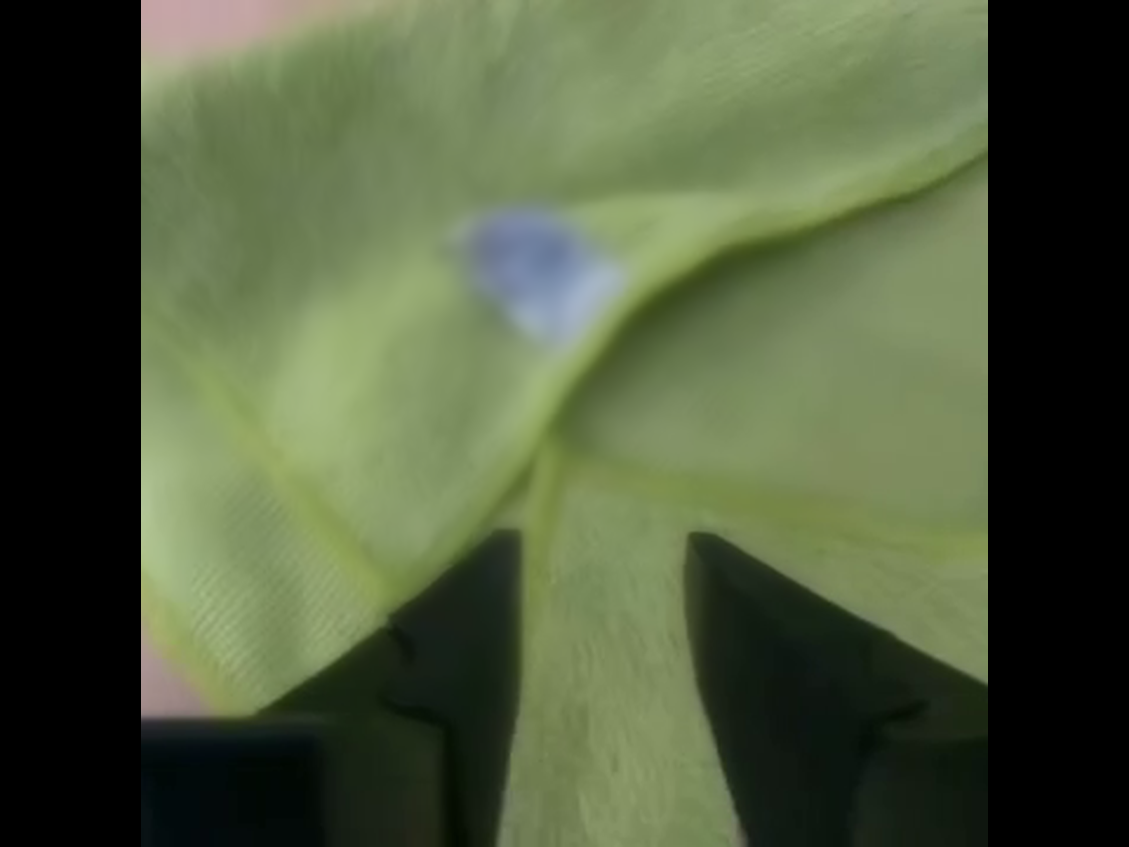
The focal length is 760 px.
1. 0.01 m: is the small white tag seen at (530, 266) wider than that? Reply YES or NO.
YES
